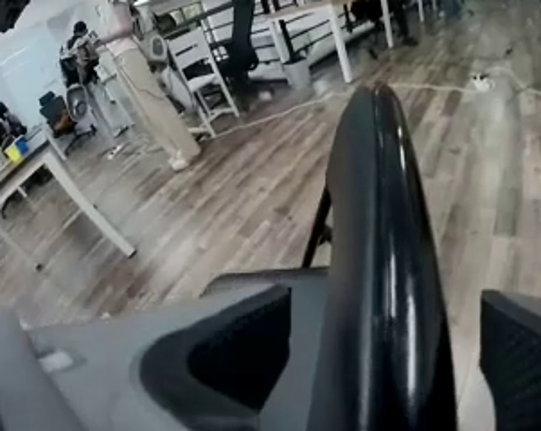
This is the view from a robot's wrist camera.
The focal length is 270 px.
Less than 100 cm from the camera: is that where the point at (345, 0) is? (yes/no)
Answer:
No
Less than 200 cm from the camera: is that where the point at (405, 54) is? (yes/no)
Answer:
No
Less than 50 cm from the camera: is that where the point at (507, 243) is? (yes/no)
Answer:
No
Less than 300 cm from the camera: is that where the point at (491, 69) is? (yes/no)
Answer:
Yes
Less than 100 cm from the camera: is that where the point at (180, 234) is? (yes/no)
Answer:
No
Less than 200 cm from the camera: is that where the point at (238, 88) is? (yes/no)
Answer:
No
